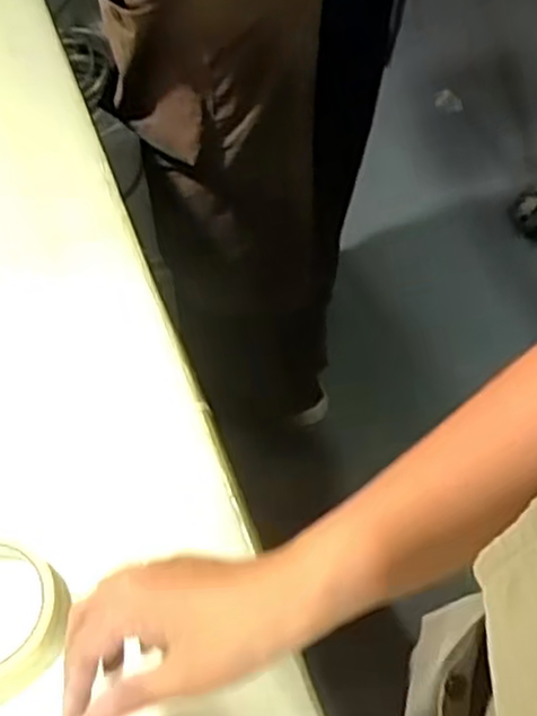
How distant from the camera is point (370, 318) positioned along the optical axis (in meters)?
1.49

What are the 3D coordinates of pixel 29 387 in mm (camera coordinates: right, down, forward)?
(-207, 25, 685)

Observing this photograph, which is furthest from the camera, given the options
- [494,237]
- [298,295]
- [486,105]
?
[486,105]

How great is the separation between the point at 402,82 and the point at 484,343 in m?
0.61

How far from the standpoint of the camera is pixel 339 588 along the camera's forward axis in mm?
342

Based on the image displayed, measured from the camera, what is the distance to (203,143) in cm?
82.5

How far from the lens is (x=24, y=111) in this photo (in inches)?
30.40

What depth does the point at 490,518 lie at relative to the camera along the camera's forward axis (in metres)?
0.34

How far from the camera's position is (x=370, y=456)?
54.93 inches

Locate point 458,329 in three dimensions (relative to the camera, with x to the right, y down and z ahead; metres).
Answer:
(0.342, -0.049, 1.483)

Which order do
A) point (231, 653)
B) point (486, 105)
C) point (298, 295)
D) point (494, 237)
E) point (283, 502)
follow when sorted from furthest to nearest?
1. point (486, 105)
2. point (494, 237)
3. point (283, 502)
4. point (298, 295)
5. point (231, 653)

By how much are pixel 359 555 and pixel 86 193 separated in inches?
17.88

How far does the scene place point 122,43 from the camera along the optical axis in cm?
76.6

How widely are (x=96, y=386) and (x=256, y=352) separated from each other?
480 millimetres

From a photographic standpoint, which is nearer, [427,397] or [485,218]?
[427,397]

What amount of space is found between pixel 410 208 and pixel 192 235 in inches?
31.73

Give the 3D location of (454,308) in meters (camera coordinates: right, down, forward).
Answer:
(0.338, -0.089, 1.504)

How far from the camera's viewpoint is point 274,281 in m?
1.00

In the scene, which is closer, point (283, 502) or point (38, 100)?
point (38, 100)

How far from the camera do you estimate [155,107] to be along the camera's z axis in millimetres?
821

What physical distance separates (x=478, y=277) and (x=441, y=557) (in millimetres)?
1250

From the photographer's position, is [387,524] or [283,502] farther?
[283,502]

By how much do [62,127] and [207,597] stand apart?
54.2 centimetres
